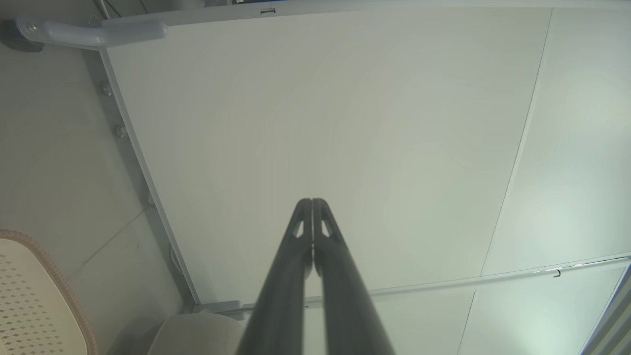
relative depth the point at (465,334) wrt the point at (517,263) ... 5.6 inches
distance camera to the point at (197,78) ... 24.1 inches
proximity winner the point at (233,208) vs the point at (148,75) ... the point at (148,75)
the point at (237,55) to the point at (233,208) straight line ... 17.7 inches
dist the point at (197,78) to the point at (148,75) ... 4.9 inches
depth at the point at (509,125) ... 27.0 inches
the point at (237,55) distance from viewpoint ... 23.3 inches
